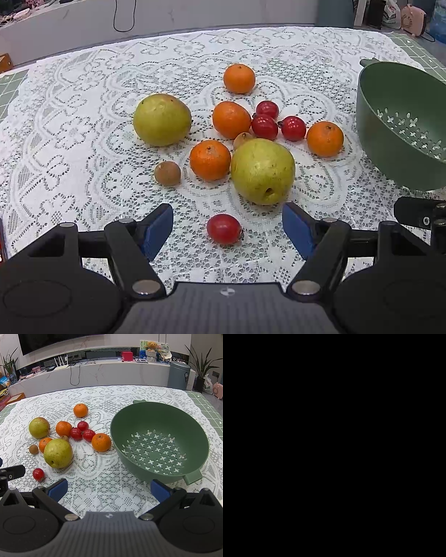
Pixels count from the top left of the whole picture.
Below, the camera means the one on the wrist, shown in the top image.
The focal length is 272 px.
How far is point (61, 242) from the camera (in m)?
0.08
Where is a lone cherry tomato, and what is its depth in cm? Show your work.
Position in the image: (224, 228)
Edges: (206, 229), (242, 229)
Size in the image = 242 − 206 = 36 px
True size ≈ 3.2 cm
Distance from the camera = focal length × true size / size in the image = 272 × 3.2 / 36 = 24.2 cm
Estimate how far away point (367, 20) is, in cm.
166.9
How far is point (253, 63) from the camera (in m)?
0.46
